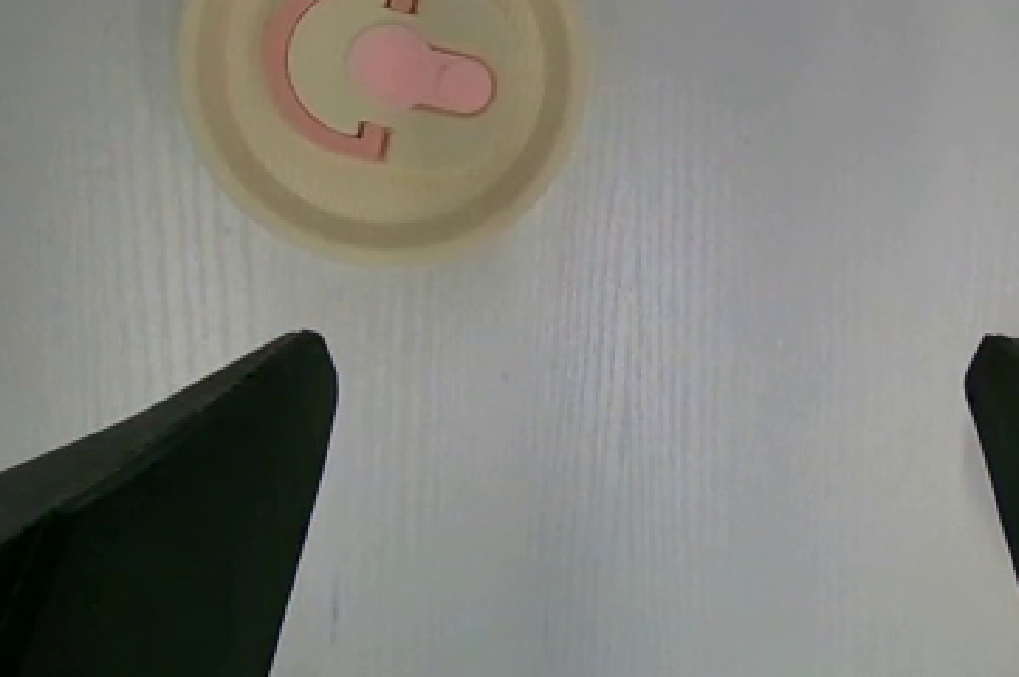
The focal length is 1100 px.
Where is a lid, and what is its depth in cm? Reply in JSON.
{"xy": [382, 66], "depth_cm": 31.4}
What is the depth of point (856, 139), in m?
0.37
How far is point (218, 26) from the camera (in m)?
0.30
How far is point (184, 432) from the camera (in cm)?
10.4
